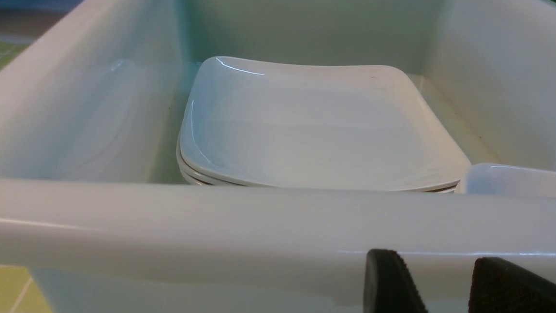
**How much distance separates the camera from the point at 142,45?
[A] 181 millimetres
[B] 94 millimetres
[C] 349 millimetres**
C

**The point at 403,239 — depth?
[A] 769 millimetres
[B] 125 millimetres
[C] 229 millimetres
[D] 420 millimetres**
B

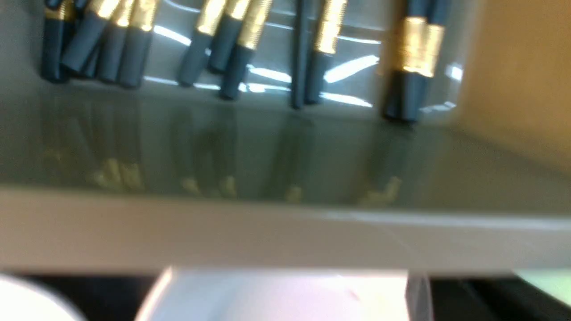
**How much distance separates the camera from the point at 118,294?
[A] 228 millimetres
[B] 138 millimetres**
B

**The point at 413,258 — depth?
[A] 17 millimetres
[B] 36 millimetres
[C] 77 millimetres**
C

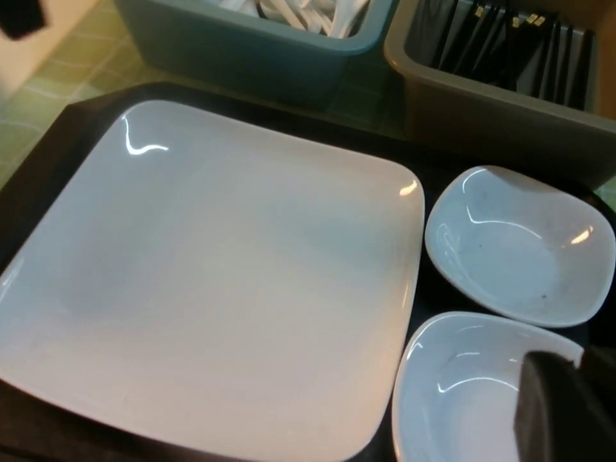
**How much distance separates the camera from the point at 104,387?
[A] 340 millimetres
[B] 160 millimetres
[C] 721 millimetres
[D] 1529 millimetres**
A

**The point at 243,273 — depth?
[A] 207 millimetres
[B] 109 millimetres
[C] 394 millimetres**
C

